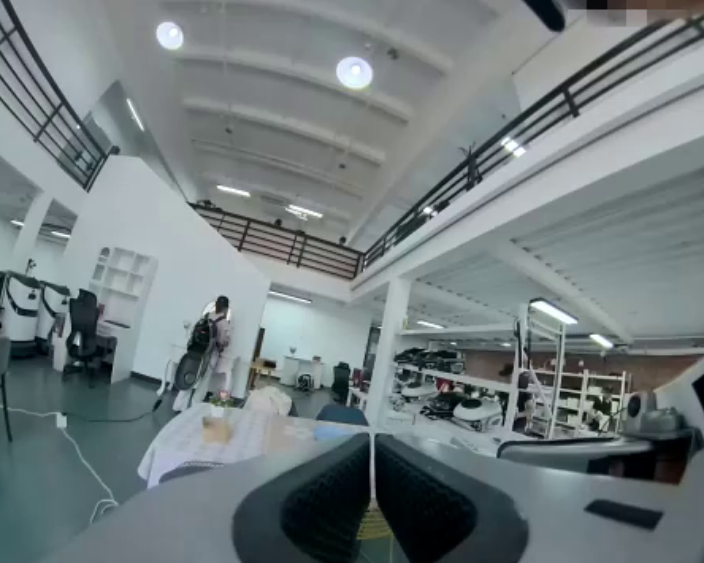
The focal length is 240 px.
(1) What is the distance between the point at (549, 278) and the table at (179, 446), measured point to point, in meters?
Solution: Taking depth into account, the point at (549, 278) and the table at (179, 446) are 3.41 metres apart.
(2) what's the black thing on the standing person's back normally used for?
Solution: it's a backpack, used for carrying your stuff around.
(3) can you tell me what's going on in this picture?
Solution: it's a wide-angle view of a big white workshop or office space with an upper level behind dark railings, a person standing near a wall, and desks, chairs and shelves of equipment around.
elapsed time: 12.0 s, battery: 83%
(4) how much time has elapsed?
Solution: 12.0 seconds have elapsed.
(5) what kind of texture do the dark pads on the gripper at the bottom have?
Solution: their inner faces have a bumpy, grid-like texture.
